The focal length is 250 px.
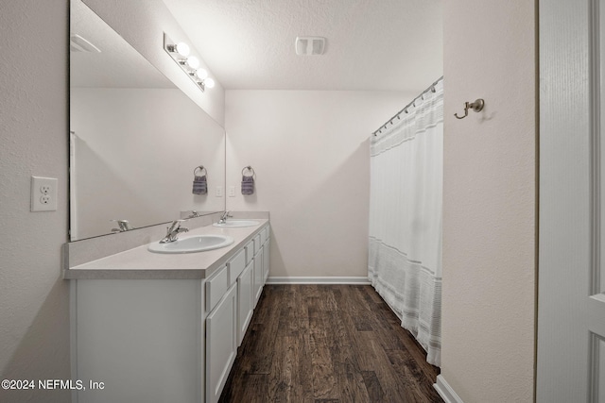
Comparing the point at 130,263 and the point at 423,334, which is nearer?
the point at 130,263

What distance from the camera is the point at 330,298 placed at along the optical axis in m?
2.51

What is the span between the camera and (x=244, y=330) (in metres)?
1.65

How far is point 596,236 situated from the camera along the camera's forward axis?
591 mm

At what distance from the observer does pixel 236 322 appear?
1.48 meters

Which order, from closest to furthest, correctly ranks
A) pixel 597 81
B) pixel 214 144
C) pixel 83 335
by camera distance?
1. pixel 597 81
2. pixel 83 335
3. pixel 214 144

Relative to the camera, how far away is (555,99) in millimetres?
688

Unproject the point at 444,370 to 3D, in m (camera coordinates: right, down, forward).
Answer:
(0.74, 0.87, 1.28)

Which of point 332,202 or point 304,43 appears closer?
point 304,43

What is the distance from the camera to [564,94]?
2.17 ft

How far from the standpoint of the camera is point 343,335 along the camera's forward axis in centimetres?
183

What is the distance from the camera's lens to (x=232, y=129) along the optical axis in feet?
9.61

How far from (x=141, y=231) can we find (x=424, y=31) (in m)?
2.43

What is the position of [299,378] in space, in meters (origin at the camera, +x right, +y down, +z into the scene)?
(-0.02, 1.00, 1.39)

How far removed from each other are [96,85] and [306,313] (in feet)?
6.81

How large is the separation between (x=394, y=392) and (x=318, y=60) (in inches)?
100

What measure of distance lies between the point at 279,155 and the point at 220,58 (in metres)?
1.11

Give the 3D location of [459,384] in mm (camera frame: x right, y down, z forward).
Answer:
(734, 856, 1156)

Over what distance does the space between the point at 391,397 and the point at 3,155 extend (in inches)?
72.9

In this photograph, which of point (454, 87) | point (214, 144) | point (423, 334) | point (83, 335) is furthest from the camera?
point (214, 144)

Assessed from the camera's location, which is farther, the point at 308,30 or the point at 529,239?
the point at 308,30

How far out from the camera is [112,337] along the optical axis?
3.15 feet

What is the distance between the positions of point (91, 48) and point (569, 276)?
1861 mm
